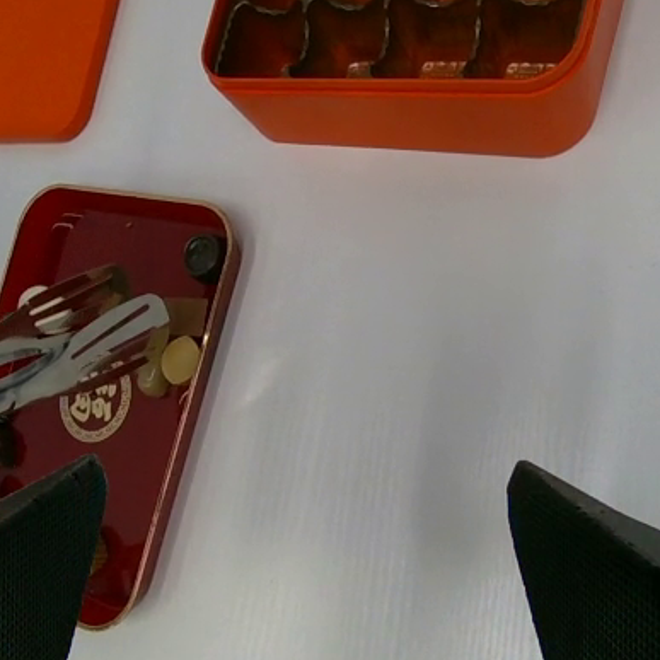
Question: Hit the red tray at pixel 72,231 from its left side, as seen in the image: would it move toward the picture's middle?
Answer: yes

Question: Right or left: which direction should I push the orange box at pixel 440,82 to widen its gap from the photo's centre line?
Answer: right

